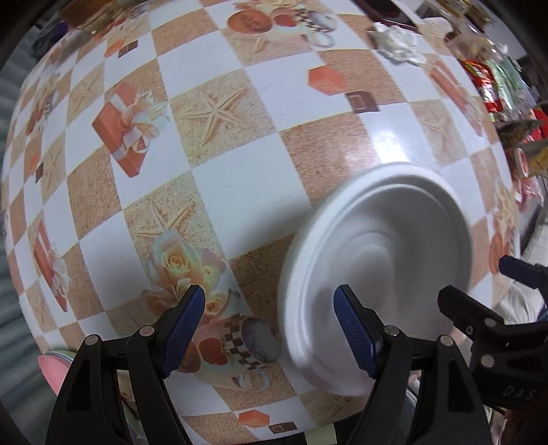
Q1. Distance to pixel 346,277 exceeds distance to pixel 297,335 by how much?
a) 9.4 cm b) 19.8 cm c) 4.5 cm
A1. c)

Q2. Depth of pixel 258,301 from the viewer?
a) 19.5 cm b) 13.7 cm
A2. b)

Q3. Estimate the true distance between pixel 129,229 and pixel 297,335.
a) 7.9 cm b) 13.5 cm
A3. b)

Q4. What's the distance to pixel 262,348 from the camera position?
a) 144.2 cm b) 13.8 cm c) 30.2 cm d) 66.0 cm
A4. b)

Q5. What's the distance from my viewpoint to pixel 129,229?
a) 20.5 cm b) 13.2 cm
A5. b)

Q6. distance from camera to pixel 254,318?
a) 7.7 cm b) 24.3 cm c) 13.7 cm d) 4.4 cm
A6. c)

Q7. Is pixel 214,287 nearer than 10 cm to the camera or not?
a) No b) Yes
A7. a)

